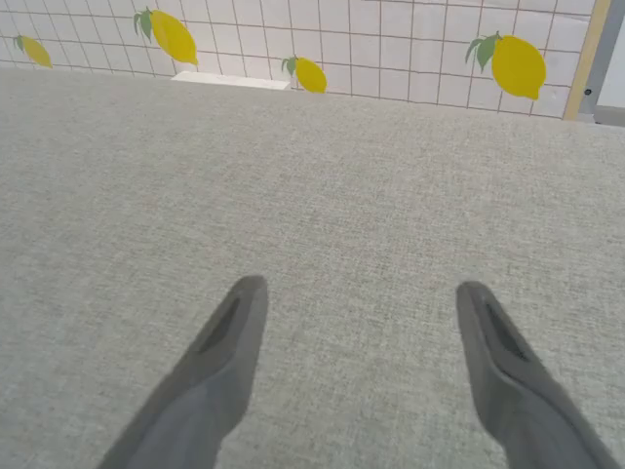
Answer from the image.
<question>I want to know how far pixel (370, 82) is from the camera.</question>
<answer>Around 31.2 inches.</answer>
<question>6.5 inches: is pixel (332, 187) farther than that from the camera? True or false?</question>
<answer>True</answer>
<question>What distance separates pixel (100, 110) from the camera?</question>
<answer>Its depth is about 11.3 inches.</answer>
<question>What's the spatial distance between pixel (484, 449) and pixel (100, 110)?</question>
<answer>That's roughly 10.6 inches.</answer>
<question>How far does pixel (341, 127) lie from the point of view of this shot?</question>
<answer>Estimated at 10.1 inches.</answer>
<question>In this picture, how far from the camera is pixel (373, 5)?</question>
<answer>Its depth is about 28.2 inches.</answer>
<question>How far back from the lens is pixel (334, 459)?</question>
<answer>Depth: 4.5 inches.</answer>
